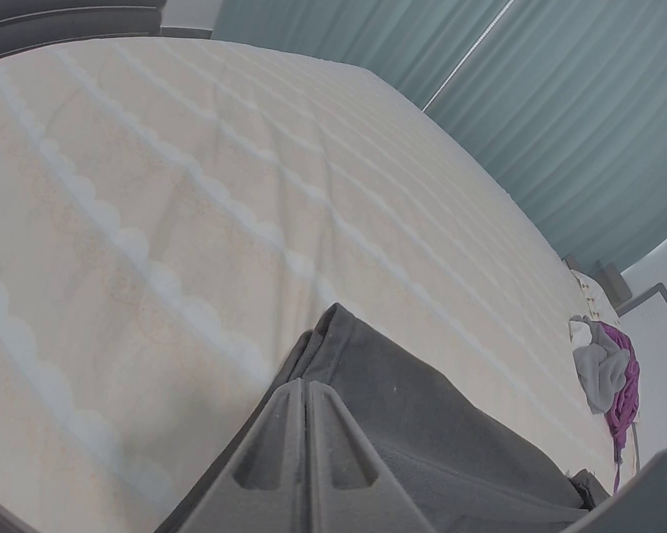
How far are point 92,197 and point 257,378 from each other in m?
0.149

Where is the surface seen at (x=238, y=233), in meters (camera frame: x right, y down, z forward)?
(-0.064, -0.022, 0.169)

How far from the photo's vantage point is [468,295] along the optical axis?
0.302 meters

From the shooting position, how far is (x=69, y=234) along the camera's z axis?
0.101 m

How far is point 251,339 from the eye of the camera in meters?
0.138

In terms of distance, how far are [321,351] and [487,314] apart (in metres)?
0.263

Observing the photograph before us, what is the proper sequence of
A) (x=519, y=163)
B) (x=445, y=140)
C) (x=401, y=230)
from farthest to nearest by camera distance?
(x=519, y=163)
(x=445, y=140)
(x=401, y=230)

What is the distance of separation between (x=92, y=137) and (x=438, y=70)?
156.6 centimetres

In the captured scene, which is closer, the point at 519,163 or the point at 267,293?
the point at 267,293

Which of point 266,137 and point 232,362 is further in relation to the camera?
point 266,137

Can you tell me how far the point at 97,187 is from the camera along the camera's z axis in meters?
0.122

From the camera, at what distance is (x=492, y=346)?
275 millimetres

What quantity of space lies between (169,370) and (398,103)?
1.016 meters

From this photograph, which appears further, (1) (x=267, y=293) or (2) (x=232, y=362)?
(1) (x=267, y=293)

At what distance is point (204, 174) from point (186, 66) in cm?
23.7

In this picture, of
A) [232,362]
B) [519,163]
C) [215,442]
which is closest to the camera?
[215,442]

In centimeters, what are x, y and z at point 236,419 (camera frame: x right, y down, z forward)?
(-4.6, 7.5, 11.2)

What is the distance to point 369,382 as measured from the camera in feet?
0.476

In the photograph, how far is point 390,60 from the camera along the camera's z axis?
119.8cm

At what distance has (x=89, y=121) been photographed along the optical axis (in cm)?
13.9

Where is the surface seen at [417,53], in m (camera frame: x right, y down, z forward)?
(0.477, -1.131, 1.123)

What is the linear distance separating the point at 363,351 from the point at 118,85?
0.335m

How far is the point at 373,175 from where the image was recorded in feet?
1.090
